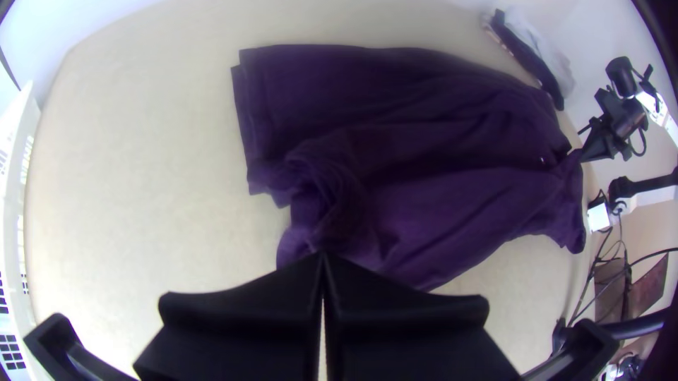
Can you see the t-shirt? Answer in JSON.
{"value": true}
